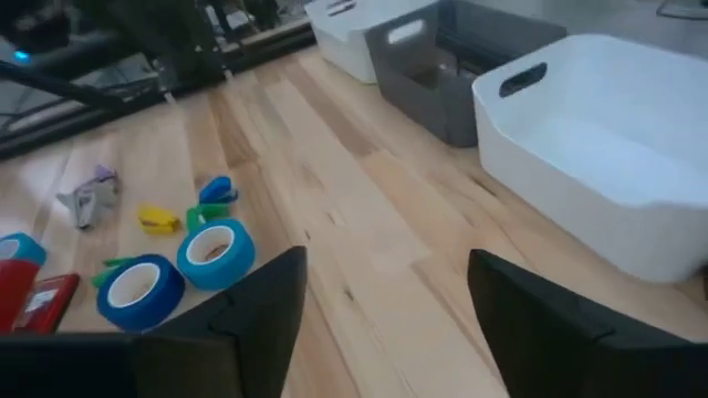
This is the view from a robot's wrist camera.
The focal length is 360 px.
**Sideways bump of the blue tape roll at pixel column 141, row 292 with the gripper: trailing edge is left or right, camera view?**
right

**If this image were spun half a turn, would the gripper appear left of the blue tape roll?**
yes

